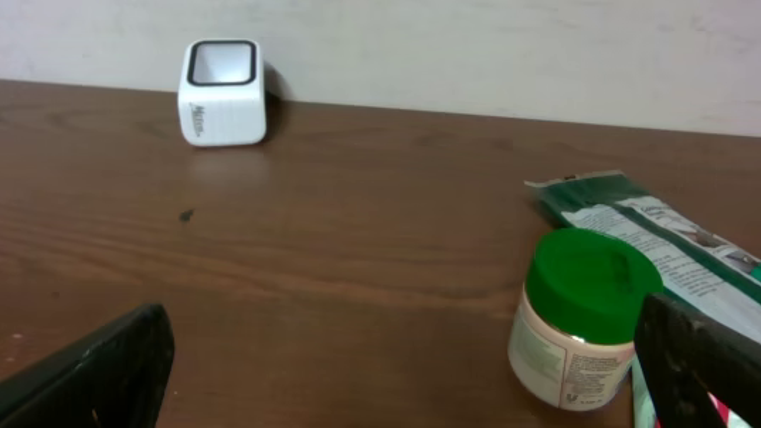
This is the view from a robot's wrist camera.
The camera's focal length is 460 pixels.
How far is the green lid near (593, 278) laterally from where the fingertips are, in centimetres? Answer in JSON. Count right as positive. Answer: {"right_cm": 10.0}
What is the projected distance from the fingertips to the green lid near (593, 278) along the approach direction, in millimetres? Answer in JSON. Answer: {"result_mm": 120}
